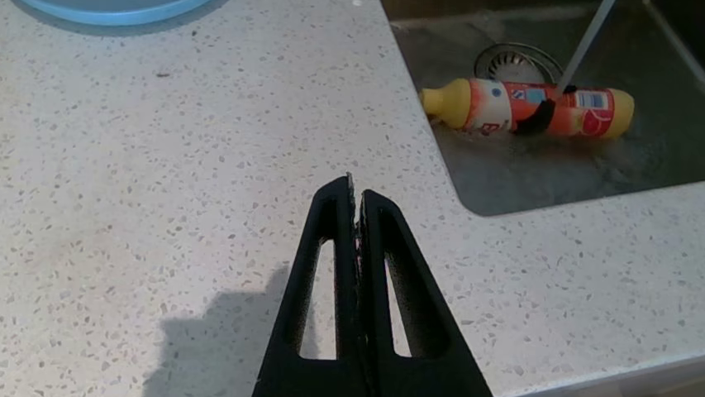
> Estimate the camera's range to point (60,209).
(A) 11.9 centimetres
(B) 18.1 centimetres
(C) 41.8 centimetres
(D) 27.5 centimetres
D
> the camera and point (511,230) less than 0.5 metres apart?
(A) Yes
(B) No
A
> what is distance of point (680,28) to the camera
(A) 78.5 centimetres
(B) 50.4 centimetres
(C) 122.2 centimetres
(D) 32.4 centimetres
A
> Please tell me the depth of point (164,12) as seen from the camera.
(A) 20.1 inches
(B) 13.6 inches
B
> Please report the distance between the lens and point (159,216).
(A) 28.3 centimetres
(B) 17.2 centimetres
A
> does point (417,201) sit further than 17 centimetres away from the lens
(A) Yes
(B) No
A
